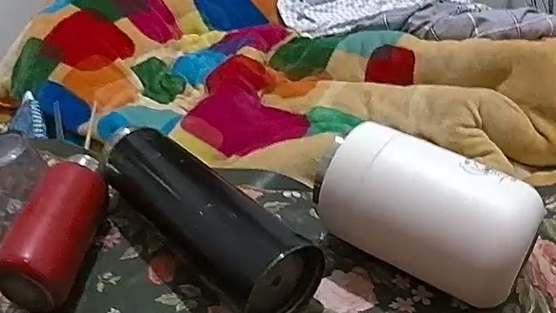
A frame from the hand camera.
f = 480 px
is the white flask less than 10 centimeters across
Answer: yes
Would moving the white flask left or right bring it to the horizontal centre of the image?
Answer: left
